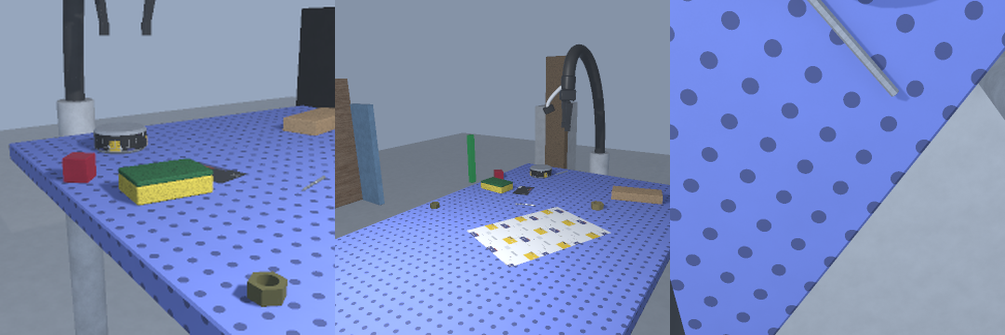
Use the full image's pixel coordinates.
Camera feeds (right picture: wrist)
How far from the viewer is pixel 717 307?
0.319 m

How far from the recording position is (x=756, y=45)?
24.1 centimetres

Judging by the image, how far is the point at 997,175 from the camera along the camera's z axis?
115.5 cm

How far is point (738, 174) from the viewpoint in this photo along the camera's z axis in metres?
0.274

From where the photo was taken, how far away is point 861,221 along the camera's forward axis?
0.283m

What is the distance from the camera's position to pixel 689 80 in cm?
25.1

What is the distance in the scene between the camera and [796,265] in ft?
0.985

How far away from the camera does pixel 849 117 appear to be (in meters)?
0.254

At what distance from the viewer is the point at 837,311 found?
1381mm
